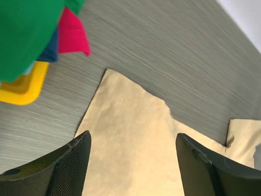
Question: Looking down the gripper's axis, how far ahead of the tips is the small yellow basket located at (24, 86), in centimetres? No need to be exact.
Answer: 7 cm from the fingertips.

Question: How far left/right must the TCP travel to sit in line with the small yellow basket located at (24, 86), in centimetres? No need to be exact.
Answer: 12 cm to the left, approximately.

